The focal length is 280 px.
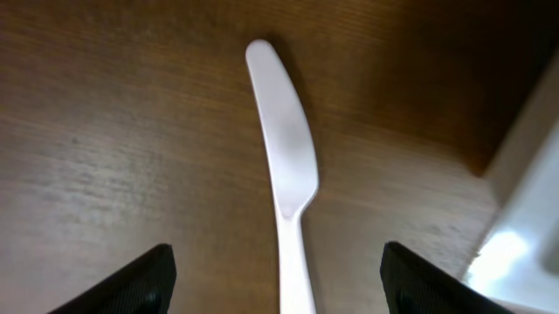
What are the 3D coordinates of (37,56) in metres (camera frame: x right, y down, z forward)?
(-0.109, -0.045, 0.126)

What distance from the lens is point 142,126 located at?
13.4 cm

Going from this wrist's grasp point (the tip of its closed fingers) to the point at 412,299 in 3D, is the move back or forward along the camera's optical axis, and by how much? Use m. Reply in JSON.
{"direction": "back", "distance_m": 0.020}

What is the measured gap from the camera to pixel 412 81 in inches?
4.67

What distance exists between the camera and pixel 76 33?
0.121 m

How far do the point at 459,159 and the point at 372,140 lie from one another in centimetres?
4.1

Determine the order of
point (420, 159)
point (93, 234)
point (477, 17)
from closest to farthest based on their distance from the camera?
point (477, 17) → point (420, 159) → point (93, 234)

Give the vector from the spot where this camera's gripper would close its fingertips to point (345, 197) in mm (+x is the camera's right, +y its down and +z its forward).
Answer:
(33, -14, 44)

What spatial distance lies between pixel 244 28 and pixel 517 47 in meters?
0.109

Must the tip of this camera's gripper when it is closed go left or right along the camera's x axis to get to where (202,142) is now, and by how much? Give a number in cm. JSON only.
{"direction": "left", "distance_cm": 3.6}

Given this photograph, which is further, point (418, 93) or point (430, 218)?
point (430, 218)

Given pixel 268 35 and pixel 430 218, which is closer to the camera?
pixel 268 35

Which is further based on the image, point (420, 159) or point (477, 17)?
point (420, 159)

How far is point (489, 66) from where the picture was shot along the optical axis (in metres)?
0.115

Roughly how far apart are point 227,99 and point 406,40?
0.079 metres

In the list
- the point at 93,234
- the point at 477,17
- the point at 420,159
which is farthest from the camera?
the point at 93,234

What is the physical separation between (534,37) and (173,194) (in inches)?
6.76

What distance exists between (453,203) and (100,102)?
17.5cm

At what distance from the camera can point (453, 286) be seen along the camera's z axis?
0.063m

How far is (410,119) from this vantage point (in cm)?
12.4

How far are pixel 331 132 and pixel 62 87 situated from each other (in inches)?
4.95

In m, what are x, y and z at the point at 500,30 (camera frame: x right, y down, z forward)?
(0.086, -0.050, 0.110)

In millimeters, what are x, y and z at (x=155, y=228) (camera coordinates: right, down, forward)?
(-69, 38, 154)

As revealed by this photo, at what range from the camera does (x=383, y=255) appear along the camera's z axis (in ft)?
0.310

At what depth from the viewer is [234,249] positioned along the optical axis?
15.5 centimetres

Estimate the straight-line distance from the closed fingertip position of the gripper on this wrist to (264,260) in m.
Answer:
0.066

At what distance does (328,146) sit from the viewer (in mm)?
131
